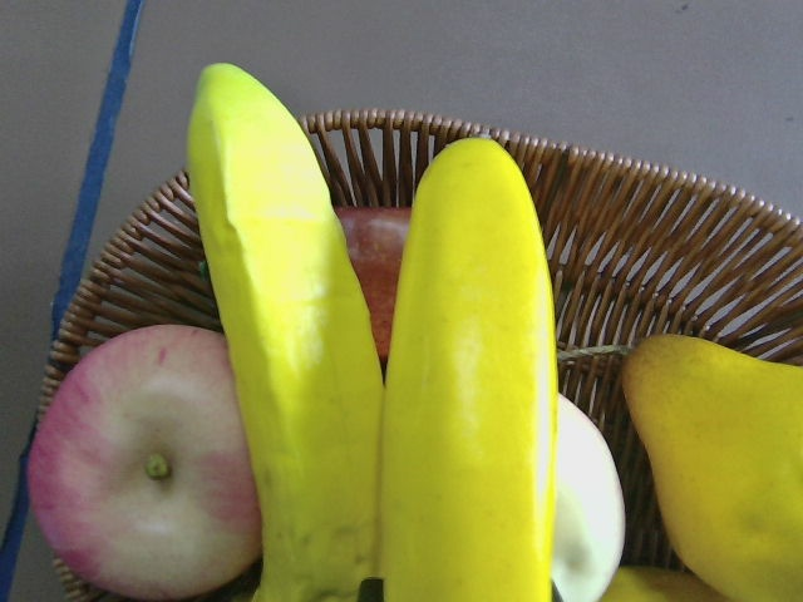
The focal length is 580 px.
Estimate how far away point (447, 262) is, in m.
0.135
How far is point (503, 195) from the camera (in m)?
0.143
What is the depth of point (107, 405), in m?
0.162
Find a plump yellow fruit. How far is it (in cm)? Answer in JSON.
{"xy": [467, 498], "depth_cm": 11.6}
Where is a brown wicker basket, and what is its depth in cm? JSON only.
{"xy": [659, 250], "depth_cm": 21.6}
